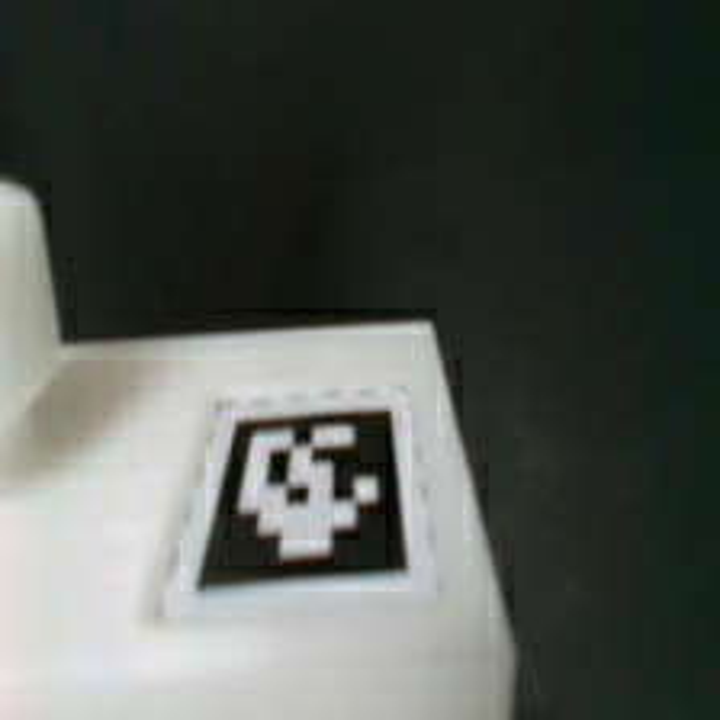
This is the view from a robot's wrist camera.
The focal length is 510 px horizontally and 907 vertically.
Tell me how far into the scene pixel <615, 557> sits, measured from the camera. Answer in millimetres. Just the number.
158
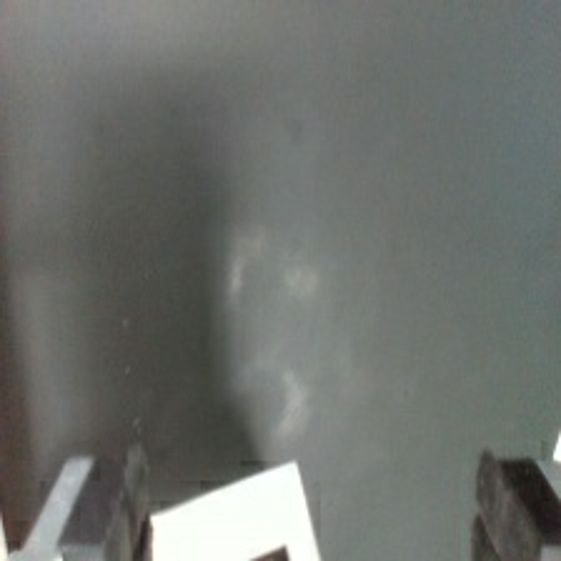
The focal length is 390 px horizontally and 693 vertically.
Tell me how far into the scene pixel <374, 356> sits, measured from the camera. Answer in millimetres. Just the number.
194
